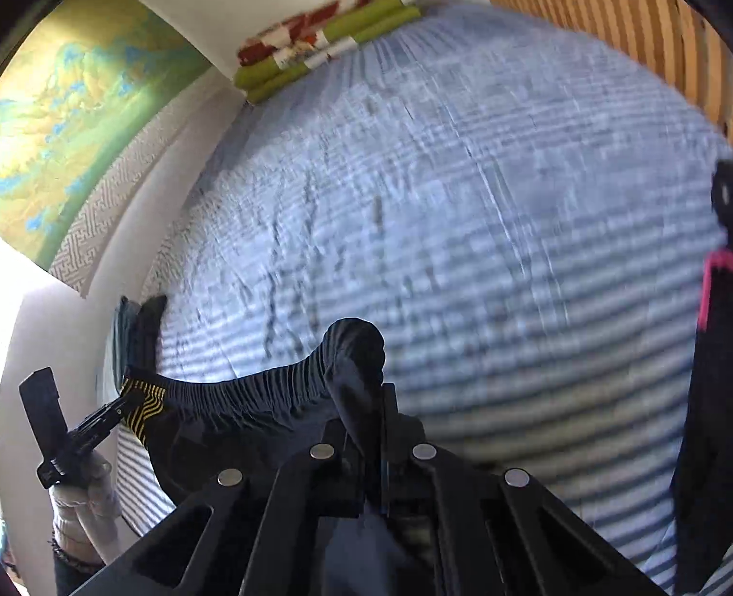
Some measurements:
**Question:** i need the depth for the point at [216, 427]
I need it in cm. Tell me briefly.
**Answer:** 25.9 centimetres or so.

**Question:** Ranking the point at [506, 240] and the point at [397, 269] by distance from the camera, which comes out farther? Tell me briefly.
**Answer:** I'd go with the point at [397, 269].

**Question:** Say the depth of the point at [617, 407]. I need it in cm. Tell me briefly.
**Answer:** Roughly 13.6 centimetres from the viewpoint.

